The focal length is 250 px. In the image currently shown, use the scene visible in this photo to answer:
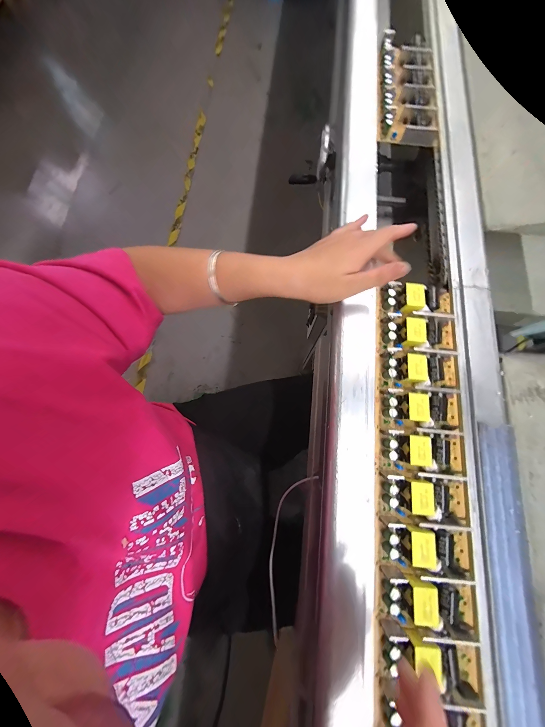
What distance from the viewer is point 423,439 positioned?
0.26 meters

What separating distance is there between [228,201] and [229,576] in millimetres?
1349

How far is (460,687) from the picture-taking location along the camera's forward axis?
0.22m

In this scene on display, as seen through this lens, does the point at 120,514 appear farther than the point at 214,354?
No

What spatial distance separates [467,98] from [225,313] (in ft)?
2.93

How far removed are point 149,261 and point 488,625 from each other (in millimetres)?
520

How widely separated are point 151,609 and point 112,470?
14.0 centimetres

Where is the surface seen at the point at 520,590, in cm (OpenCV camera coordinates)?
(23.3, 21.3, 23.7)

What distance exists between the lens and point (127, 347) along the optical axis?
0.785 feet

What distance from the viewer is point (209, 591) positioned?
1.267ft

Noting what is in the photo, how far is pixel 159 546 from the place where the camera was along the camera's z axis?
8.84 inches

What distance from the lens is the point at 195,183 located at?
1.28 meters

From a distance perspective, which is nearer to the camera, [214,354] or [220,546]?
[220,546]

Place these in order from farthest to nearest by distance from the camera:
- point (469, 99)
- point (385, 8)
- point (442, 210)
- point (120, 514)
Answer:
point (385, 8)
point (469, 99)
point (442, 210)
point (120, 514)

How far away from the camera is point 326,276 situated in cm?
26.5

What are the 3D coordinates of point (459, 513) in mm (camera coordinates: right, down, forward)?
(193, 155, 261)

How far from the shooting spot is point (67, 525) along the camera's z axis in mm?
169

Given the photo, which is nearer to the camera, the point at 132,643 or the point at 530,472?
the point at 132,643

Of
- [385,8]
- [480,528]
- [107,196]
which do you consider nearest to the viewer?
[480,528]

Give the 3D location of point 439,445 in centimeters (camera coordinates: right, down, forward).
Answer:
(17.5, 8.6, 26.4)

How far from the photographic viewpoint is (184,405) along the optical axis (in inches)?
20.58

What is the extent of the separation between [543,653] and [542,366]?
27.2 centimetres

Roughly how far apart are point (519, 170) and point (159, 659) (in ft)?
2.36
